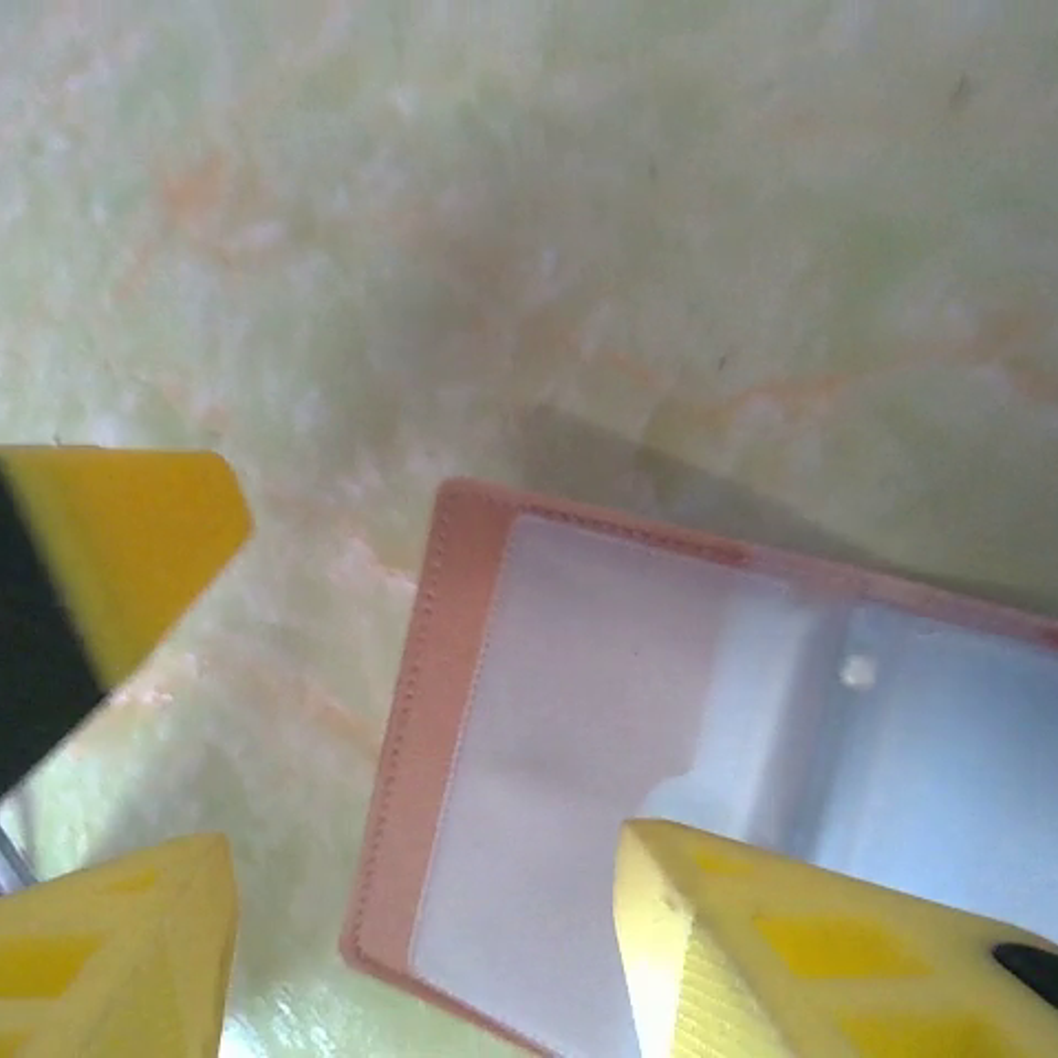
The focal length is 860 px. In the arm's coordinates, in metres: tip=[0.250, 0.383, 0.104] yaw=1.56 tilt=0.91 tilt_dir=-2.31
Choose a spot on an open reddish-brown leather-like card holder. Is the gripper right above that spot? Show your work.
Open reddish-brown leather-like card holder: pixel (578, 772)
Spot straight below the gripper: (750, 766)
Gap right in the image ~ -0.037 m
Gap up in the image ~ -0.004 m
Image right, in the arm's axes = (cos(yaw), sin(yaw)) = (cos(1.56), sin(1.56)) = (0.011, 1.000)
Image up, in the arm's axes = (-sin(yaw), cos(yaw)) = (-1.000, 0.011)
Move = gap right * image right + gap up * image up = -0.037 * (0.011, 1.000) + (-0.004) * (-1.000, 0.011) = (0.004, -0.037) m
Goal = tip + move = (0.250, 0.383) + (0.004, -0.037) = (0.254, 0.346) m
Distance to move = sqrt(0.004**2 + (-0.037)**2) = 0.037 m
Lined up (within 0.02 m)? 0.037 >= 0.02, so no
